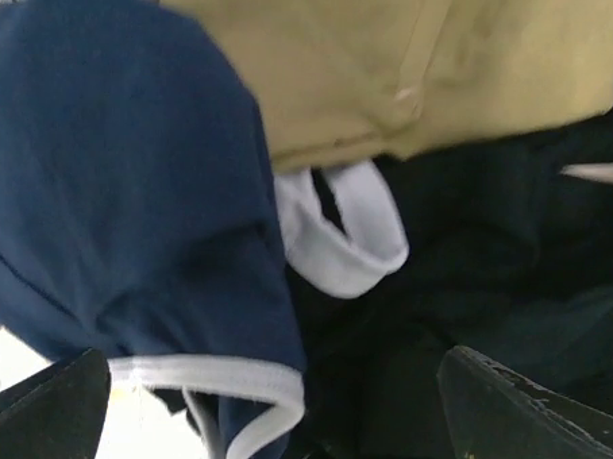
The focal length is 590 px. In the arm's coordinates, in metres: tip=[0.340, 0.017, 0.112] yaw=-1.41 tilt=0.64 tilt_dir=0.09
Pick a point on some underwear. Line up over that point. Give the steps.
Underwear: at (91, 186)
Spot straight below the gripper: (273, 352)
Error right in the picture ≈ -0.045 m
Error up in the picture ≈ 0.043 m
Picture right, in the arm's axes = (cos(yaw), sin(yaw)) = (cos(-1.41), sin(-1.41)) = (0.160, -0.987)
Picture up, in the arm's axes = (-sin(yaw), cos(yaw)) = (0.987, 0.160)
Move = error right × picture right + error up × picture up = -0.045 × (0.160, -0.987) + 0.043 × (0.987, 0.160) = (0.035, 0.051) m
New position = tip + move = (0.340, 0.017) + (0.035, 0.051) = (0.375, 0.068) m
Length of the move = √(0.035² + 0.051²) = 0.062 m
Lined up before moving (within 0.02 m)? 0.062 ≥ 0.02, so no
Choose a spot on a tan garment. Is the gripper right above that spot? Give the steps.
Tan garment: at (428, 38)
Spot straight below the gripper: (273, 352)
Error right in the picture ≈ 0.061 m
Error up in the picture ≈ 0.090 m
Picture right, in the arm's axes = (cos(yaw), sin(yaw)) = (cos(-1.41), sin(-1.41)) = (0.160, -0.987)
Picture up, in the arm's axes = (-sin(yaw), cos(yaw)) = (0.987, 0.160)
Move = error right × picture right + error up × picture up = 0.061 × (0.160, -0.987) + 0.090 × (0.987, 0.160) = (0.099, -0.046) m
New position = tip + move = (0.340, 0.017) + (0.099, -0.046) = (0.439, -0.029) m
Length of the move = √(0.099² + (-0.046)²) = 0.109 m
Lined up (within 0.02 m)? 0.109 ≥ 0.02, so no
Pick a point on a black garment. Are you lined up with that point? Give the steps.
Black garment: at (509, 254)
Spot straight below the gripper: (273, 352)
Error right in the picture ≈ 0.086 m
Error up in the picture ≈ 0.015 m
Picture right, in the arm's axes = (cos(yaw), sin(yaw)) = (cos(-1.41), sin(-1.41)) = (0.160, -0.987)
Picture up, in the arm's axes = (-sin(yaw), cos(yaw)) = (0.987, 0.160)
Move = error right × picture right + error up × picture up = 0.086 × (0.160, -0.987) + 0.015 × (0.987, 0.160) = (0.029, -0.082) m
New position = tip + move = (0.340, 0.017) + (0.029, -0.082) = (0.369, -0.065) m
Length of the move = √(0.029² + (-0.082)²) = 0.087 m
Lined up (within 0.02 m)? 0.087 ≥ 0.02, so no
